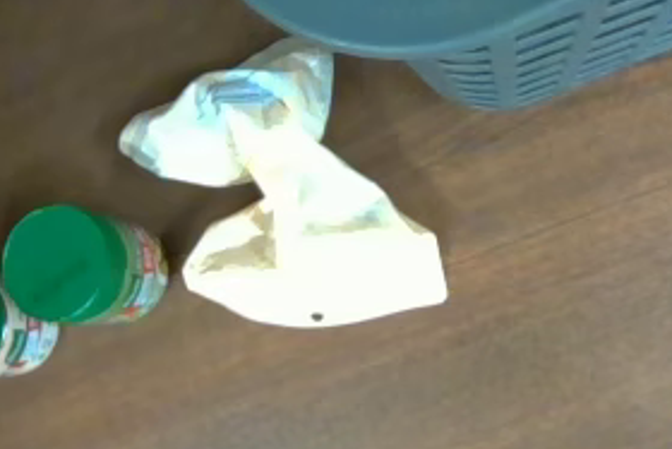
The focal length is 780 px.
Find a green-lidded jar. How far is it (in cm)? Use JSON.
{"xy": [85, 270], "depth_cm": 43.0}
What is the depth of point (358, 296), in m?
0.46
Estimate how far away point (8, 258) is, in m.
0.44
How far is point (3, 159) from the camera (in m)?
0.55
